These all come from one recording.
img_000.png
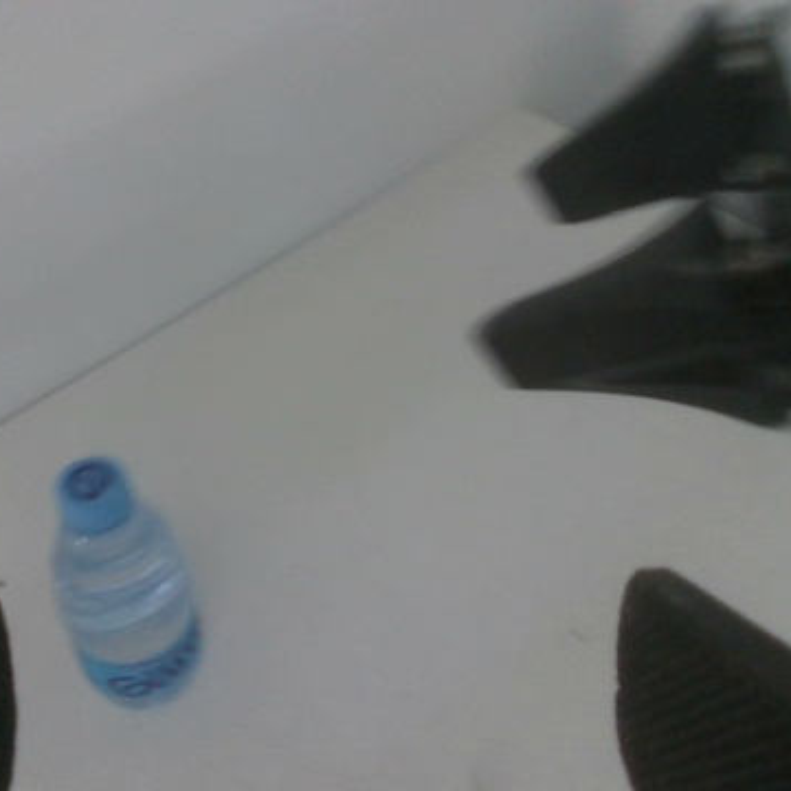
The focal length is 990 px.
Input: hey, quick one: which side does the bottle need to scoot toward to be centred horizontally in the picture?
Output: right
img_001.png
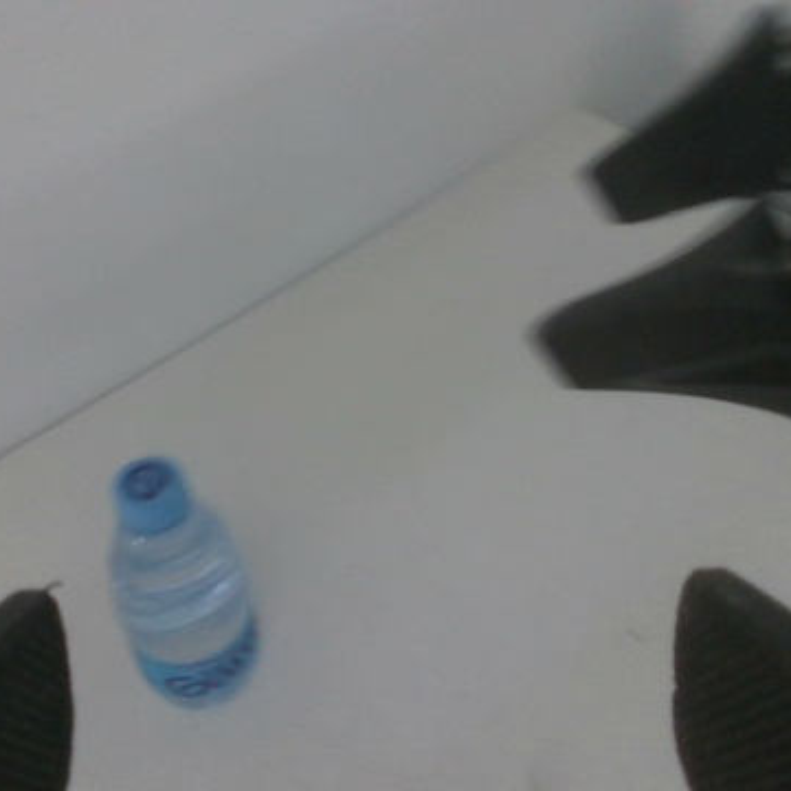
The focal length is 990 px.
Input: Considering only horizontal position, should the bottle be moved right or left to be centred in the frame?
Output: right
